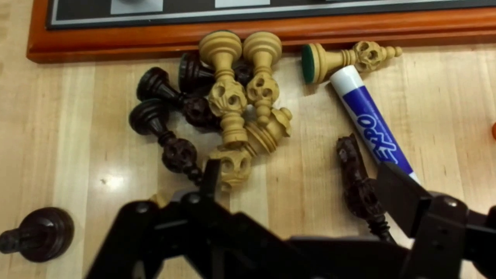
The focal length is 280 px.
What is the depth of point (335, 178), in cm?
19.8
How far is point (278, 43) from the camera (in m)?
0.194
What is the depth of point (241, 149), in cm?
18.2
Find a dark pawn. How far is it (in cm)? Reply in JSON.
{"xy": [46, 234], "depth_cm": 19.0}
